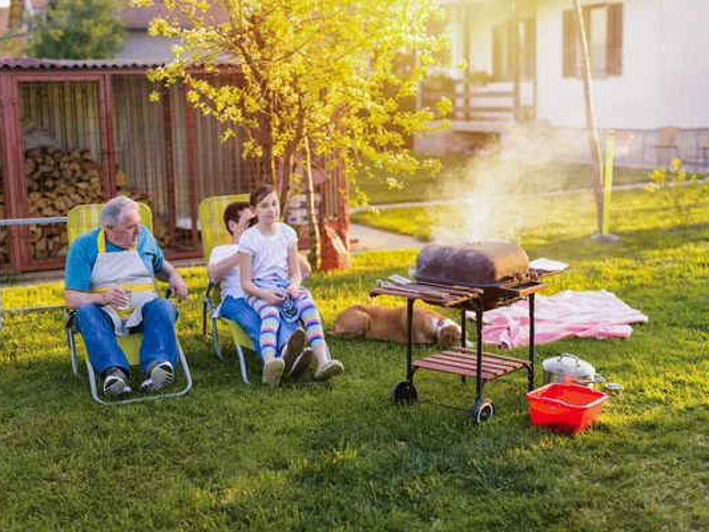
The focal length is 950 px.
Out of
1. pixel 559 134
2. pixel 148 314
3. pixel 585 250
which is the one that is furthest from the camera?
pixel 559 134

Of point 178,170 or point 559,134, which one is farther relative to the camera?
point 559,134

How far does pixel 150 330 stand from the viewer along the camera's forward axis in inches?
219

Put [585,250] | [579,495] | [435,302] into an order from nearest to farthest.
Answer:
[579,495] → [435,302] → [585,250]

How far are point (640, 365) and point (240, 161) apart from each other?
6.00 m

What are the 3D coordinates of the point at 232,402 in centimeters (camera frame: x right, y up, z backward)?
(-67, -75, -521)

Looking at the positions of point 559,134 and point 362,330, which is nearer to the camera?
point 362,330

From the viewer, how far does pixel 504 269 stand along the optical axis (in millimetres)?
4887

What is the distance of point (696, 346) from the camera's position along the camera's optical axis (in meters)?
6.07

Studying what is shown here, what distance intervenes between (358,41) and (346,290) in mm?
2043

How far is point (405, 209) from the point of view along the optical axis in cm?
1307

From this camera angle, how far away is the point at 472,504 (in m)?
3.83

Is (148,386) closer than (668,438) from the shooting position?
No

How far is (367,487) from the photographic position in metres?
4.01

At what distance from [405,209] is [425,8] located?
17.9 ft

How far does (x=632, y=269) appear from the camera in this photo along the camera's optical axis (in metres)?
8.76

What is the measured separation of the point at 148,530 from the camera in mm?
3690

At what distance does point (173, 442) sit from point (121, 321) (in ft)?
4.23

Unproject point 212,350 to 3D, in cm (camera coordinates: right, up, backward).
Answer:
(-96, -57, -640)

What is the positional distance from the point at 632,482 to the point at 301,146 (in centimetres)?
522

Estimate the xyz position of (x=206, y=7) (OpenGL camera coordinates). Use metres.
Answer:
(-1.14, 2.00, -7.36)

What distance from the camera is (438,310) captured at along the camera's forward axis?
748 cm

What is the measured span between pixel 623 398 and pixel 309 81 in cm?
384
